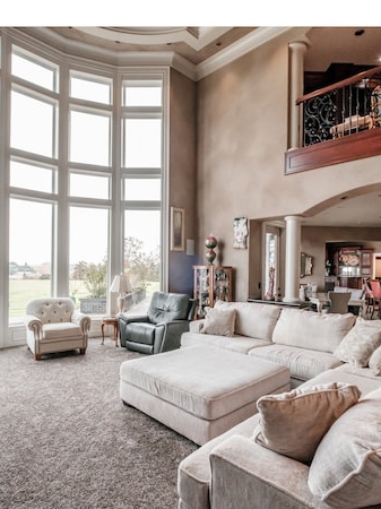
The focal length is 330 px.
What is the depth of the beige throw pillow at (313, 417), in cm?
118.7
